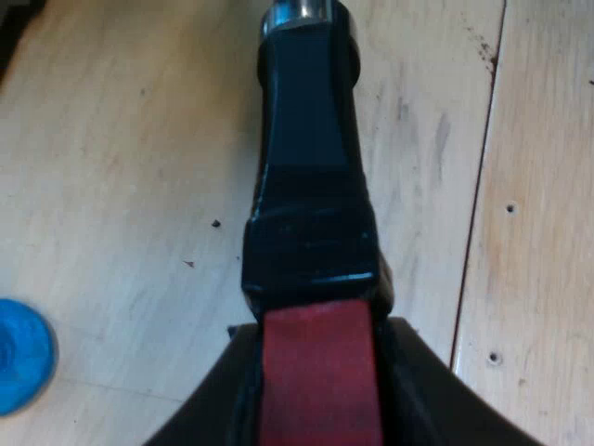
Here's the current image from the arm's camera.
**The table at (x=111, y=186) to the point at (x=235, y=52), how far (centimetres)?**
9.7

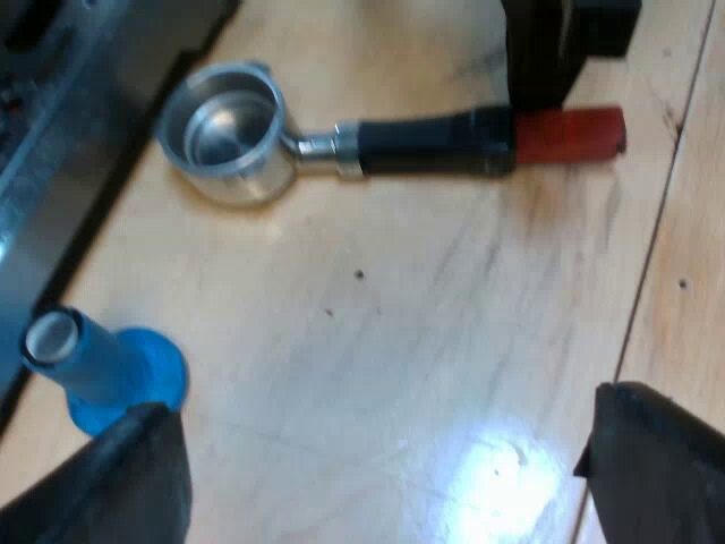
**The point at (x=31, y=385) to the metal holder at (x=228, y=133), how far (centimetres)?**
14.8

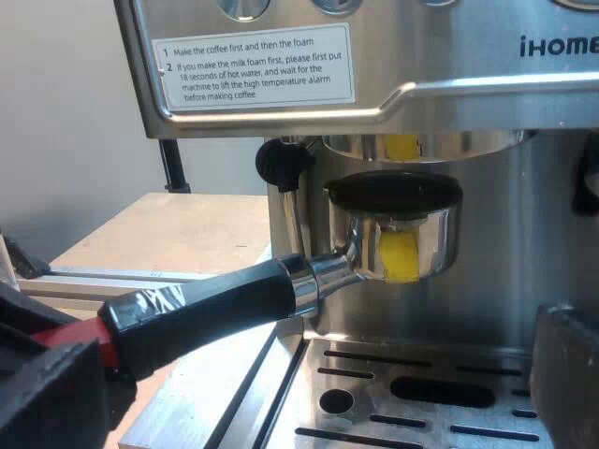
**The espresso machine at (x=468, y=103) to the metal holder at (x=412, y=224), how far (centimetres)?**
7.2

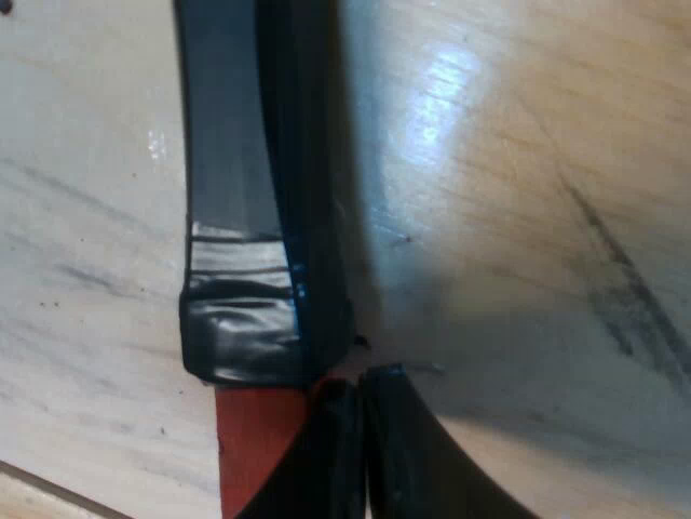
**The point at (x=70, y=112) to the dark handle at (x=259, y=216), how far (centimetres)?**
6.1

